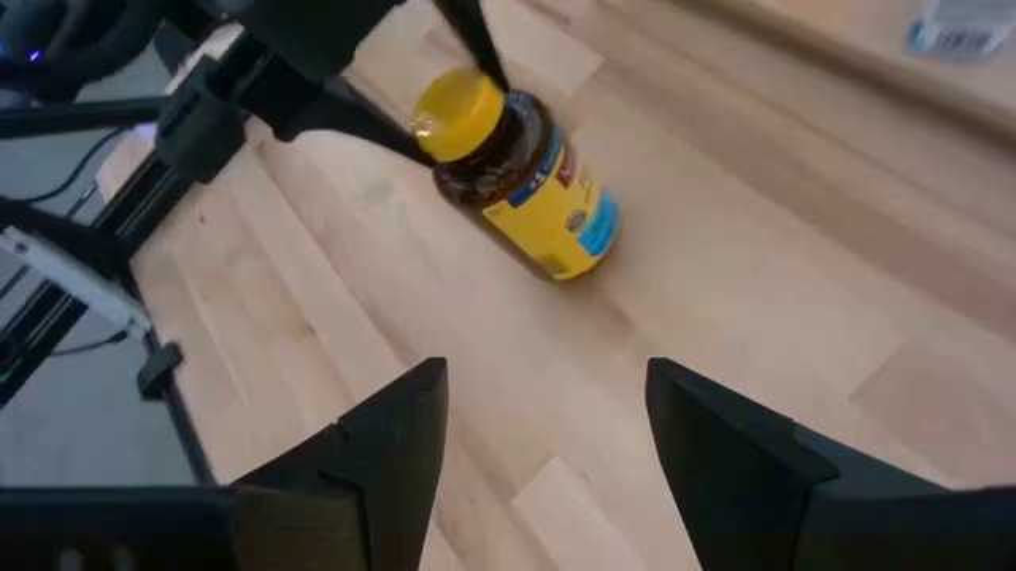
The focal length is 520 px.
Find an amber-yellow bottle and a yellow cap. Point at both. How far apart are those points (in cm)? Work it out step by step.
Amber-yellow bottle: pixel (510, 172), depth ~ 25.6 cm
Yellow cap: pixel (461, 103), depth ~ 24.1 cm
Difference across the image ~ 3.7 cm
Depth difference = 25.6 - 24.1 = 1.5 cm
Straight-line distance = sqrt(difference across the image**2 + depth difference**2) = sqrt(3.7**2 + 1.5**2) = 4.0 cm
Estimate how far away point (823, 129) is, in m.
0.310
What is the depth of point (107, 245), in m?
0.573
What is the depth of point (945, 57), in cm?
25.2
